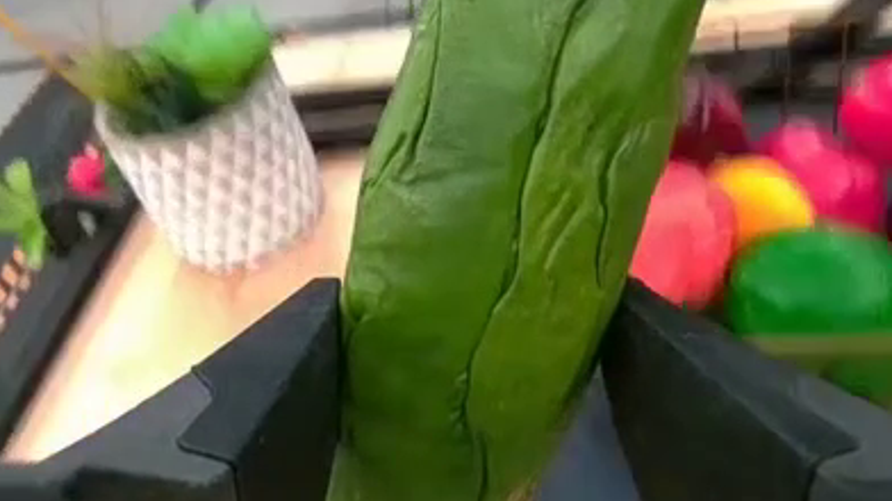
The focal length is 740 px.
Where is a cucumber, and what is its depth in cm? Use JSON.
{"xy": [519, 149], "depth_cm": 8.6}
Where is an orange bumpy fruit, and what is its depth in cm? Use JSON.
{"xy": [752, 178], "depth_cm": 35.2}
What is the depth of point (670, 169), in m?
0.342
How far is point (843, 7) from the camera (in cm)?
47.9
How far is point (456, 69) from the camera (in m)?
0.087
